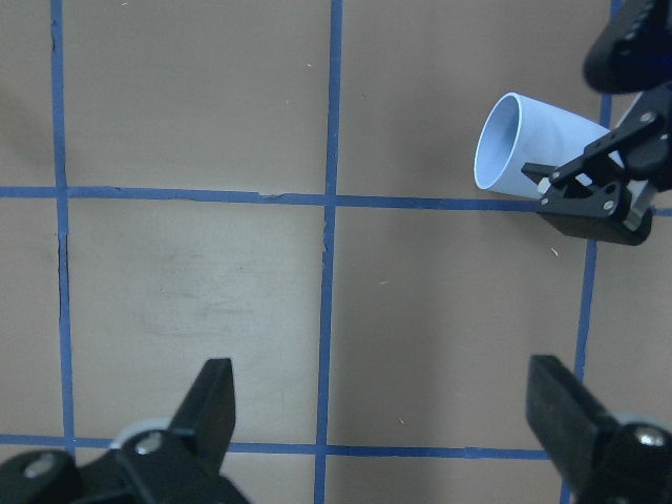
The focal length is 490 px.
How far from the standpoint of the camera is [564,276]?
450 millimetres

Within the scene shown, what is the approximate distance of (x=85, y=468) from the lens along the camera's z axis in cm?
9.7

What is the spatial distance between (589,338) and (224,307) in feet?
1.120

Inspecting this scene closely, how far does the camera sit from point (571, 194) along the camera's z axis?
301 mm

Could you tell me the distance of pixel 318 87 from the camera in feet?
1.436

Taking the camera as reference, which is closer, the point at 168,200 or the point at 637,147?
the point at 637,147

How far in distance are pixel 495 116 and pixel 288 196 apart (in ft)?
0.636

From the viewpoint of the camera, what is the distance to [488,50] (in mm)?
439

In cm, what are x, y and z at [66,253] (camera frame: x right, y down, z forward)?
(-25.1, 0.2, 44.5)

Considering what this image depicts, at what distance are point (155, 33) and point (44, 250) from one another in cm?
22.2

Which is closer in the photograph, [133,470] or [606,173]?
[133,470]

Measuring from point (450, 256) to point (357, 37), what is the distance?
0.216 m

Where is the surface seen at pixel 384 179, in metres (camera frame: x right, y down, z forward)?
(0.040, -0.066, 0.443)

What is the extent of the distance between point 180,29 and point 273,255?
0.218 m

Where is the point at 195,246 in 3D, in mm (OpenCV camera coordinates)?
(-133, -4, 445)

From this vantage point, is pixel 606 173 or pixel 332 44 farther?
pixel 332 44

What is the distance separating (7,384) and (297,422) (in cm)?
27.4

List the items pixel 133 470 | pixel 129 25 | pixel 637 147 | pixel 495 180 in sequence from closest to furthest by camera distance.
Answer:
pixel 133 470
pixel 637 147
pixel 495 180
pixel 129 25

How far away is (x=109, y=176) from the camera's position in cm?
44.0

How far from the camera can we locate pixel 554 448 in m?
0.120

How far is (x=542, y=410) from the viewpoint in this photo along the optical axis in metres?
0.128

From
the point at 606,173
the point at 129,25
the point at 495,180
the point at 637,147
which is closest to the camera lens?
the point at 637,147

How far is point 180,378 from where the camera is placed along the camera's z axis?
0.453m
